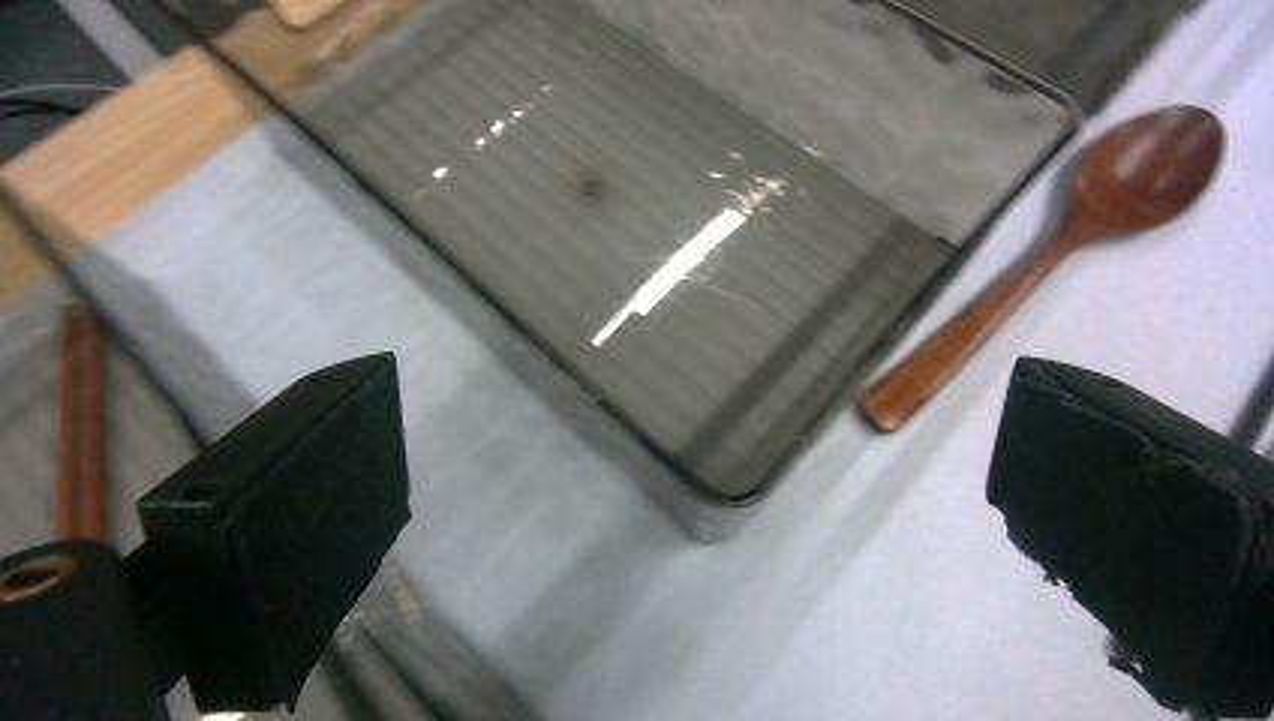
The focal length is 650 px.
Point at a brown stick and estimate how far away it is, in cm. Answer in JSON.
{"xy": [76, 419], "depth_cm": 23.2}
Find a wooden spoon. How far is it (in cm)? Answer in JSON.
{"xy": [1050, 256], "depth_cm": 23.7}
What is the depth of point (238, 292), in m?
0.254
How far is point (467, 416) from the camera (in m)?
0.232
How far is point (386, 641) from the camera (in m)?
0.201
